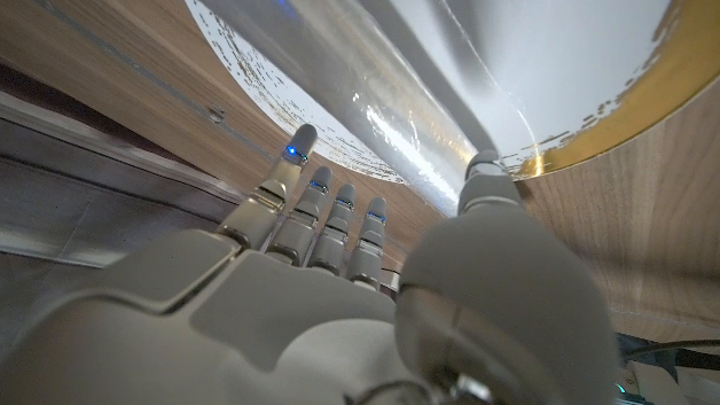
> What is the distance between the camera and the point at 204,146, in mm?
415 mm.
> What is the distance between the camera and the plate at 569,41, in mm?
116 mm.
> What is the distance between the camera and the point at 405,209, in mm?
364 mm.
